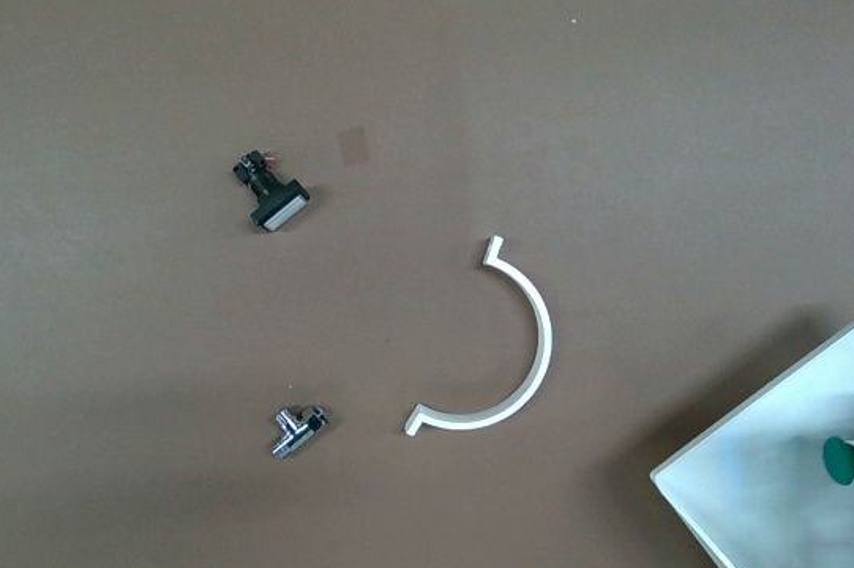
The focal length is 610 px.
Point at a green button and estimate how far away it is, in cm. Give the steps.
Location: (842, 458)
Opposite edges: (841, 439), (841, 485)
Size in pixels = 485 - 439 = 46 px
Actual size ~ 3.9 cm
Distance from the camera = focal length * actual size / size in pixels = 610 * 3.9 / 46 = 51.7 cm
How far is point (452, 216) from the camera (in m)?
0.547
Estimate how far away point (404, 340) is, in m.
0.566
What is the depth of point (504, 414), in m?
0.559
